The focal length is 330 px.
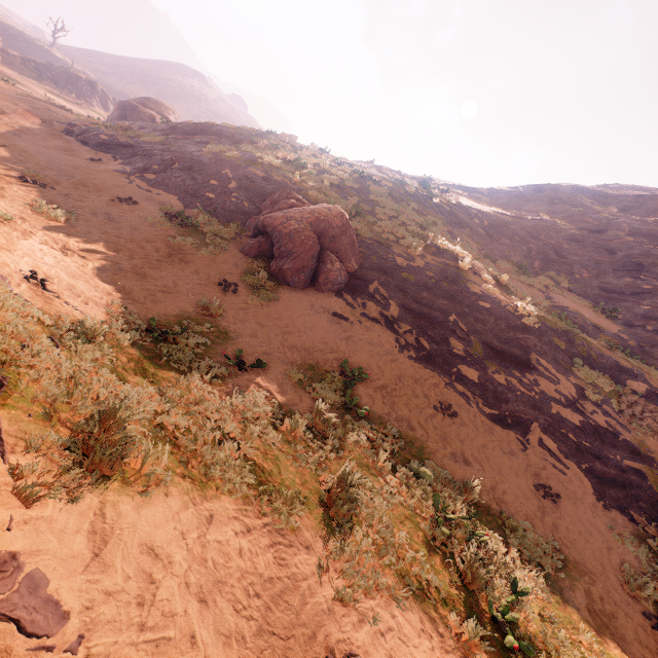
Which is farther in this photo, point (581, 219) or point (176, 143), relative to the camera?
point (581, 219)

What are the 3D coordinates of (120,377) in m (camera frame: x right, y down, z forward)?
(-2.63, 0.62, 4.16)

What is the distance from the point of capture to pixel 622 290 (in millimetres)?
18703

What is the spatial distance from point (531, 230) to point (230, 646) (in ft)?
91.5

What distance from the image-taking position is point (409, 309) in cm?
1162

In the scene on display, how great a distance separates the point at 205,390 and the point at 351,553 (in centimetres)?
305

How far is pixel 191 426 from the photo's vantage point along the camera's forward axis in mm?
4121

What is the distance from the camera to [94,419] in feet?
10.3

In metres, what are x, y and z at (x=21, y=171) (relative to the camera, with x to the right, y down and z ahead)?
(-9.56, -4.90, 10.22)

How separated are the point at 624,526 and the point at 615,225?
2628 centimetres

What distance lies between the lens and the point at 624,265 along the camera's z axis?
2061cm

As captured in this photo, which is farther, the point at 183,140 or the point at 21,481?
the point at 183,140

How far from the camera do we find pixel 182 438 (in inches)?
152

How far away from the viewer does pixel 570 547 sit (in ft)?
20.7

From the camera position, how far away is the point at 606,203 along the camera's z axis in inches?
1239

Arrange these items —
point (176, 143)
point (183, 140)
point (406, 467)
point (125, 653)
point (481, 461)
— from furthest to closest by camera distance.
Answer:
1. point (183, 140)
2. point (176, 143)
3. point (481, 461)
4. point (406, 467)
5. point (125, 653)

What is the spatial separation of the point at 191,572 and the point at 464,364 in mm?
9441

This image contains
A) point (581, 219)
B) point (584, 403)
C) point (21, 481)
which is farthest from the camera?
point (581, 219)

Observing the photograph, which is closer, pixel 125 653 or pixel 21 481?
pixel 125 653

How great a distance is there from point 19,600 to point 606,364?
52.1ft

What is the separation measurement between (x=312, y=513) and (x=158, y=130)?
25.9m

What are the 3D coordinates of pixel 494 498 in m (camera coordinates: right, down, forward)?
(3.31, 3.39, 6.59)

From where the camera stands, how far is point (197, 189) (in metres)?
14.3
